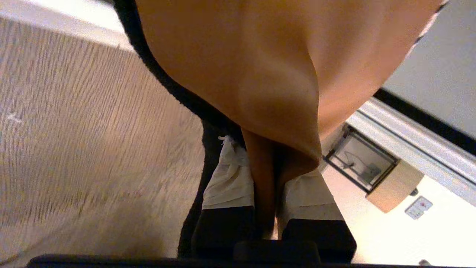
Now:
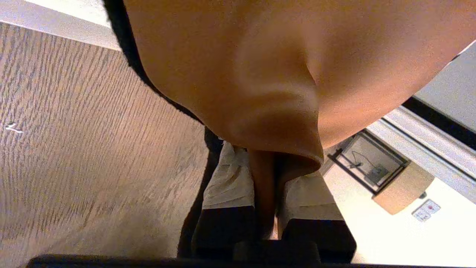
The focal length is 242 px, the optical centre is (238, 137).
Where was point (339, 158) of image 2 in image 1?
[332, 158]
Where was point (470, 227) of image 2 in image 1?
[461, 222]
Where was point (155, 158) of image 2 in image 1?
[145, 151]
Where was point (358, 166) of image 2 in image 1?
[351, 167]
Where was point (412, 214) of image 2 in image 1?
[405, 212]
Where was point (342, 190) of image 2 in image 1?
[337, 190]
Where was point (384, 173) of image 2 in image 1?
[376, 172]
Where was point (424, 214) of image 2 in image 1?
[417, 211]
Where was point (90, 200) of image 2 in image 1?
[84, 190]
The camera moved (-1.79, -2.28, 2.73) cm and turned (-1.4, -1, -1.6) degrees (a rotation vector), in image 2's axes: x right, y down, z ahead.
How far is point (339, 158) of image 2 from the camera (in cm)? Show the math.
Match in image 1: (332, 158)
Lens distortion: small
Without the rotation = (332, 158) rotated by (1.4, 1, 1.6) degrees = (336, 155)
Disparity in x = 336 - 339 = -3 px, too small to triangulate
Depth by eye ≈ 259.5 cm
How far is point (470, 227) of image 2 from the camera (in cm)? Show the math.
Match in image 1: (461, 222)
Lens distortion: small
Without the rotation = (461, 222) rotated by (1.4, 1, 1.6) degrees = (465, 223)
Disparity in x = 465 - 470 = -5 px, too small to triangulate
Depth by eye ≈ 203.9 cm
